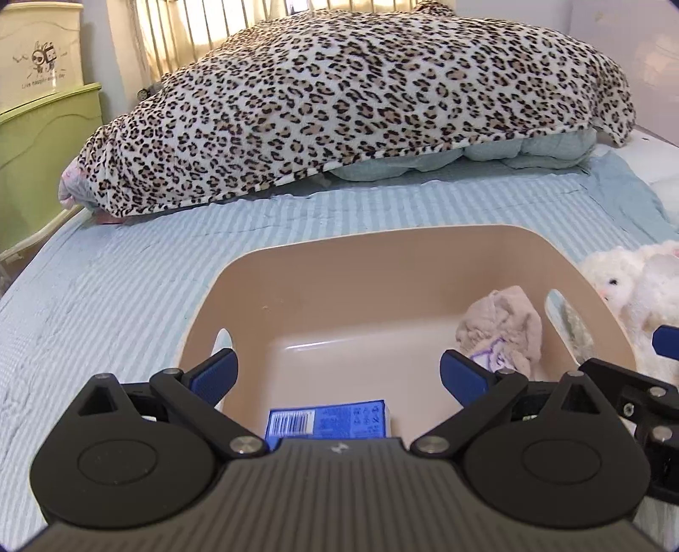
Q1. camera to pixel (406,96) longer than camera to pixel (512,295)? (yes/no)
A1. Yes

Q2. If you measured from the camera, would pixel (486,51) or pixel (300,300) be closer?
A2. Pixel (300,300)

Q3. How far off is pixel (259,124) from whoever took this picture (centimeters)? Don't use digits.
A3. Fifty-four centimetres

Q4. Tell me the distance from the camera to pixel (280,428). Give it in centimeters. Don't use digits.
A4. Twenty-one centimetres

